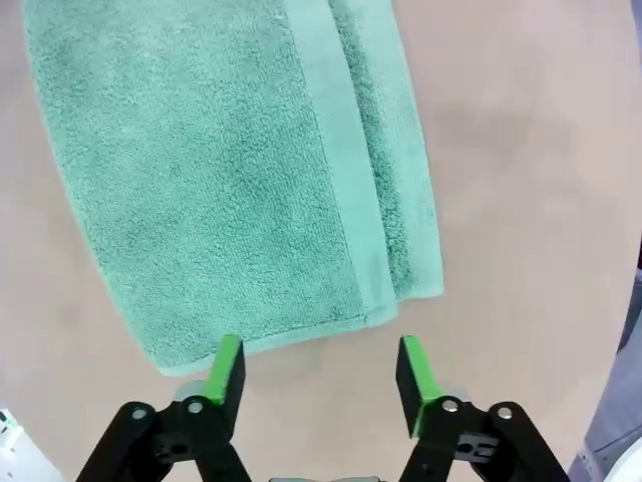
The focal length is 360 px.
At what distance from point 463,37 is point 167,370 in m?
0.259

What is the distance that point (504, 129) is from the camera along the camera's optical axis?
162 mm

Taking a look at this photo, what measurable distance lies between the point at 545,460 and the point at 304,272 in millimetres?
144

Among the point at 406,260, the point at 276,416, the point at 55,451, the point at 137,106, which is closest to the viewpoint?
the point at 137,106

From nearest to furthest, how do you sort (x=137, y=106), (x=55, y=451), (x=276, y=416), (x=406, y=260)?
(x=137, y=106) → (x=406, y=260) → (x=276, y=416) → (x=55, y=451)

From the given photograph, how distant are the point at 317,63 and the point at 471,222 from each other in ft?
0.365

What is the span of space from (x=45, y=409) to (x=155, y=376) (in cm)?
15.9

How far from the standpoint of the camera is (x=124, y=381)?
223 millimetres

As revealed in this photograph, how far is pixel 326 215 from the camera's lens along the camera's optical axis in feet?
0.581

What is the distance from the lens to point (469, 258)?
18.9 cm

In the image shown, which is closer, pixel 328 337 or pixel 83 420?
pixel 328 337

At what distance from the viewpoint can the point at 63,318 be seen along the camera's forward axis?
7.99 inches

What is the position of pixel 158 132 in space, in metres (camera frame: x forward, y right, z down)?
(0.160, -0.080, -0.057)

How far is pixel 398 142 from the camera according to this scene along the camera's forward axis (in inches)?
6.49

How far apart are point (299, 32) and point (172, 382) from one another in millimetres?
223

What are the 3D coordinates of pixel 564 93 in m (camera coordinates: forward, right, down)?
(0.153, 0.131, -0.084)

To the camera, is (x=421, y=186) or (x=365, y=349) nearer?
(x=421, y=186)

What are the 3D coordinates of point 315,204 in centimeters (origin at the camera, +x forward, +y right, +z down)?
(17.5, -0.3, -2.2)

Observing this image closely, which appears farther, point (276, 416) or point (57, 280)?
point (276, 416)

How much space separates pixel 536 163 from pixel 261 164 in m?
0.144

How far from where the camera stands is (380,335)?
0.207 metres

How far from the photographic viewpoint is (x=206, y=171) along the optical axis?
16.8 cm

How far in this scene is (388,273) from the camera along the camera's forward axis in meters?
0.190
